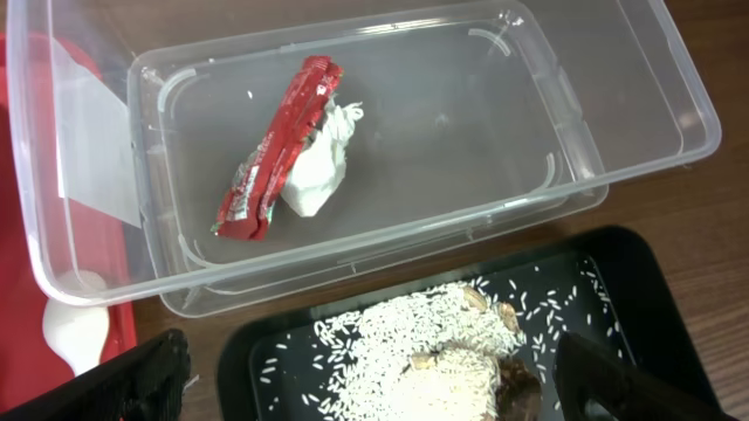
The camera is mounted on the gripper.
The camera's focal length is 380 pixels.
**Question:** Along the approach axis, how far is the red wrapper seen at (259, 181) ahead of the jaws?
**Answer:** 0.126 m

**Question:** Along the approach axis, how far is the black tray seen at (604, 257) ahead of the jaws?
**Answer:** 0.154 m

**Question:** Relative to my fingertips, how far to the side is the red wrapper seen at (259, 181)?
**Answer:** left 0.063 m

**Question:** Which way, and how far, should the hand shift sideways to be centered on the black tray?
**Answer:** right 0.161 m

